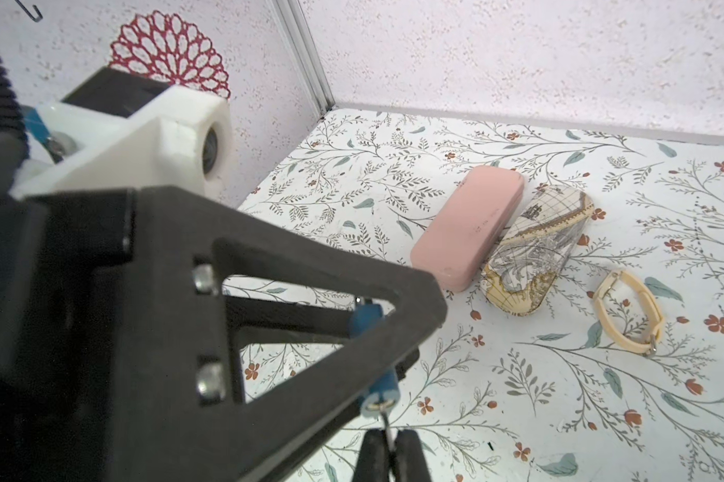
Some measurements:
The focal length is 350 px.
Prompt: Putting the cream watch and the thin metal key located at (x=391, y=443) in a lunchbox without changing their sideways order in the image, on which side does the thin metal key located at (x=391, y=443) end up: right or left?
Response: Left

Prompt: From the camera's viewpoint, on which side of the cream watch is the thin metal key located at (x=391, y=443) located: right or left?
Response: Left

